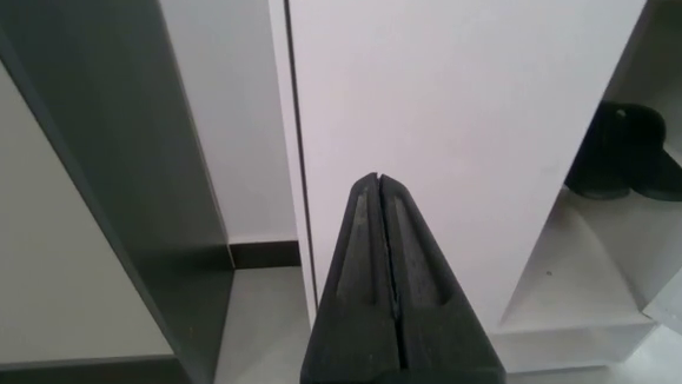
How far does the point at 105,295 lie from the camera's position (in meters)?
0.419

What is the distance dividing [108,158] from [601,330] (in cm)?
67.7

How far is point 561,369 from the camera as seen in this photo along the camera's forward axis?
63.1cm

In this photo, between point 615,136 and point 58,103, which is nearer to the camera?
point 58,103

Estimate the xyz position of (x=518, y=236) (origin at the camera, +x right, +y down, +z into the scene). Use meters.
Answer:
(0.183, 0.046, 0.400)

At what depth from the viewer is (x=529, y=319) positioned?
54.7 centimetres

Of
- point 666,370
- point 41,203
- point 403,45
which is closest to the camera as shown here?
point 403,45

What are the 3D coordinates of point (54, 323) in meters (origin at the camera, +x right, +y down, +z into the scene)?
(-0.332, 0.152, 0.448)

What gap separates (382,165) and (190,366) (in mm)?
419

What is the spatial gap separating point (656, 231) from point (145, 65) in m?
0.684

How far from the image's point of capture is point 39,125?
0.287m

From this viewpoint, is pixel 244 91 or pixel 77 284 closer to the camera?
pixel 77 284

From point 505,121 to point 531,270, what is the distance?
382 mm

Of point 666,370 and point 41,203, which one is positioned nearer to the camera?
point 41,203

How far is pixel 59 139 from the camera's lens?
301 millimetres

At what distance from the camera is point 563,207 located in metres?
0.695

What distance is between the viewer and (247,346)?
67.2 cm

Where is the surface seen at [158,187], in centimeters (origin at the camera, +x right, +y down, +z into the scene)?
(-21.5, -0.5, 46.0)

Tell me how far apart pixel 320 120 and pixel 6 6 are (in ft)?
0.704

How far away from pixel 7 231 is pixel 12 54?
17.6 centimetres

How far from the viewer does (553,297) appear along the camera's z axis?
1.874ft

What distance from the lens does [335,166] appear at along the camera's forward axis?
32.5cm

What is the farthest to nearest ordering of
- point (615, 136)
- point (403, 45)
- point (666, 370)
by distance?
point (666, 370)
point (615, 136)
point (403, 45)
